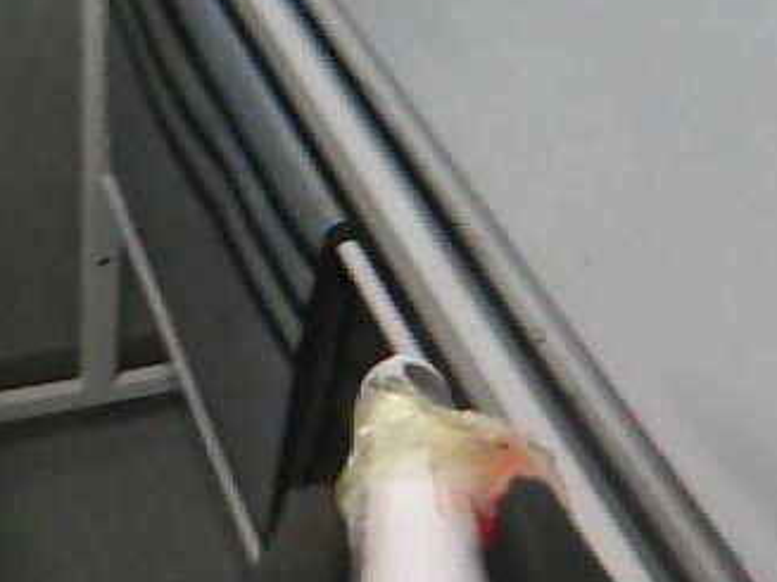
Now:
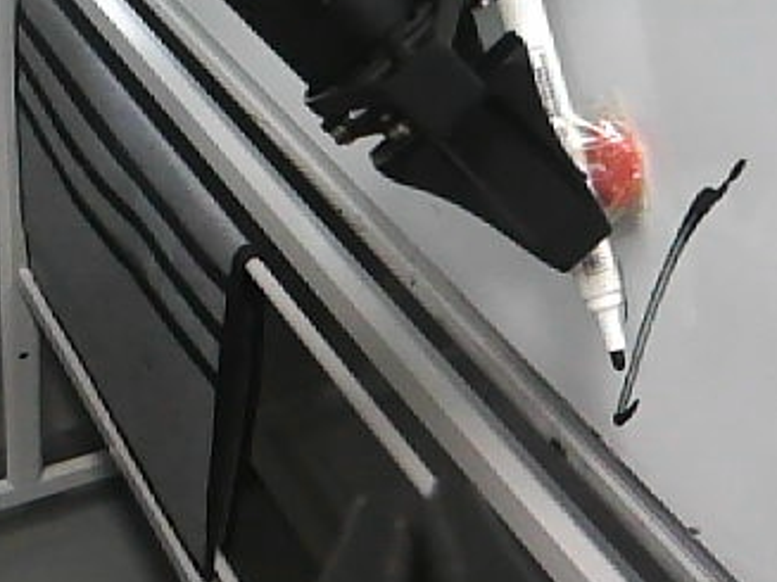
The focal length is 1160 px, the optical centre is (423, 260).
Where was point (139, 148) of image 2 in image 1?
[231, 82]
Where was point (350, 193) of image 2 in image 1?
[473, 208]
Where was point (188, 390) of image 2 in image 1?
[265, 360]
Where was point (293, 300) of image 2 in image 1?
[390, 297]
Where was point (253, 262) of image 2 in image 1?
[348, 244]
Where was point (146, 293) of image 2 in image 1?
[227, 243]
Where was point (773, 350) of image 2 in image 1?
out of view
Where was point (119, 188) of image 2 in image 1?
[207, 121]
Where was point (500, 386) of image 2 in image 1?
[644, 505]
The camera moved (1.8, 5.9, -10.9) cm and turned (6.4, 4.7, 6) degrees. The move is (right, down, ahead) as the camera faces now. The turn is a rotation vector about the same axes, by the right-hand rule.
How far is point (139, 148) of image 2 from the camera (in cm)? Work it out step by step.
Match in image 1: (231, 82)
Lens distortion: small
Without the rotation = (231, 82) rotated by (-6.4, -4.7, -6) degrees = (123, 237)
Shift in y = 237 - 148 = 89 px
Pixels from centre = 237 - 260 = -23 px
Depth = (focal length * move down - pixels from centre * move ahead) / shift = (1160 * 5.9 - (-23) * (-10.9)) / 89 = (6844 - 250.7) / 89 = 6593.3 / 89 = 74.1 cm
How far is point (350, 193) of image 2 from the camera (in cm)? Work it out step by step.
Match in image 1: (473, 208)
Lens distortion: small
Without the rotation = (473, 208) rotated by (-6.4, -4.7, -6) degrees = (379, 338)
Shift in y = 338 - 193 = 145 px
Pixels from centre = 338 - 260 = 78 px
Depth = (focal length * move down - pixels from centre * move ahead) / shift = (1160 * 5.9 - 78 * (-10.9)) / 145 = (6844 - (-850.2)) / 145 = 7694.2 / 145 = 53.1 cm
